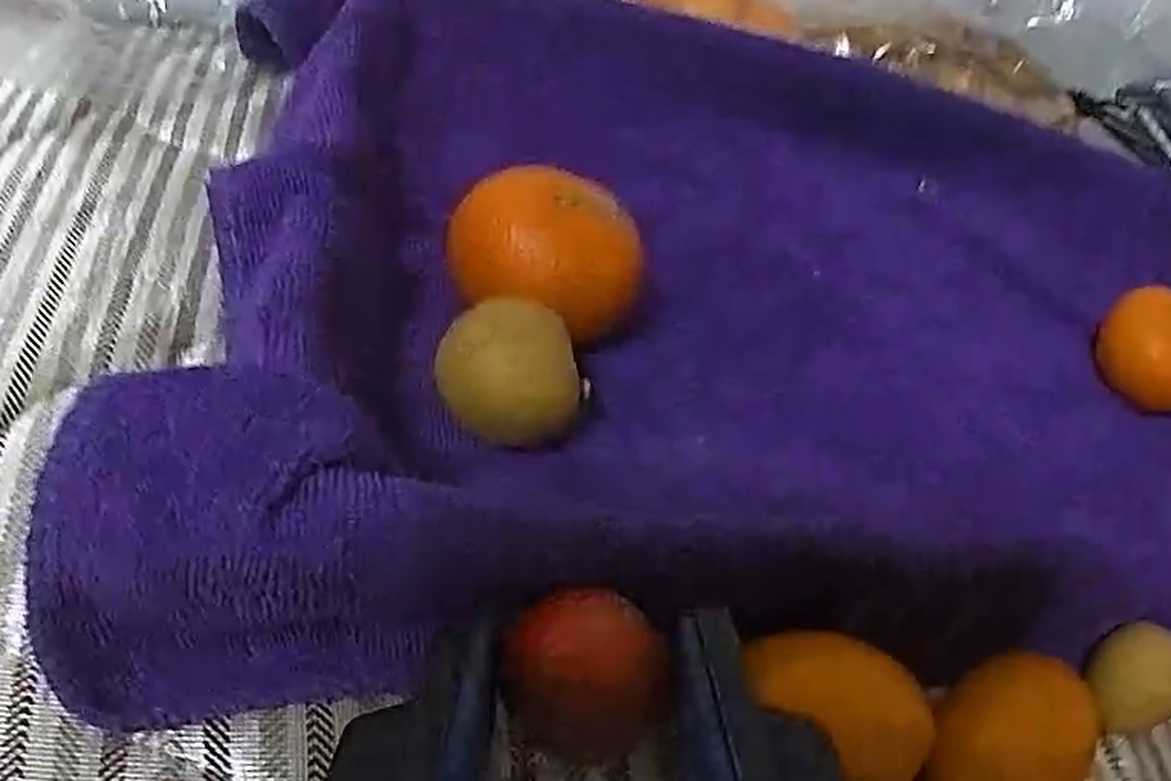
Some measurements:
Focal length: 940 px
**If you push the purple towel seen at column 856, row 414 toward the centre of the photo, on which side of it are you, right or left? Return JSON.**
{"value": "right"}

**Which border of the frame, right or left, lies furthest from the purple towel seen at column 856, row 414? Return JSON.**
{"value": "left"}

